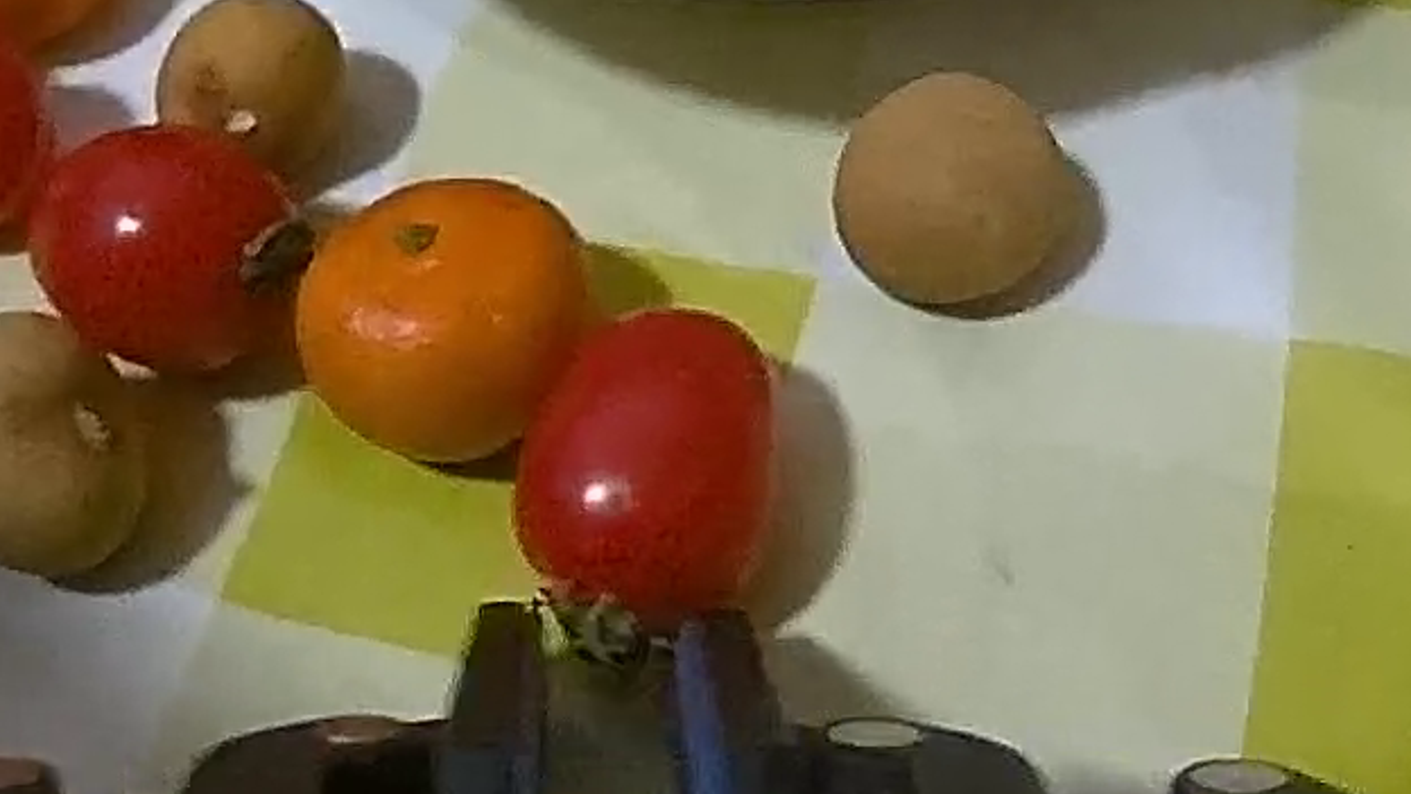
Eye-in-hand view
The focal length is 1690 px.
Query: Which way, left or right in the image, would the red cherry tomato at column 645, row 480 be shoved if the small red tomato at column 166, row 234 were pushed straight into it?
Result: right
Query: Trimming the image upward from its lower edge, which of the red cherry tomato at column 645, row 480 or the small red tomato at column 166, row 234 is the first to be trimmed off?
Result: the red cherry tomato
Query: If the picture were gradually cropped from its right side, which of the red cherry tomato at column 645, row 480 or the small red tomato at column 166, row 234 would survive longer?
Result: the small red tomato
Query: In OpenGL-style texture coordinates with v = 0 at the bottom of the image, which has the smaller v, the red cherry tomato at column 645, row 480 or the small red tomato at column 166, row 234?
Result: the red cherry tomato
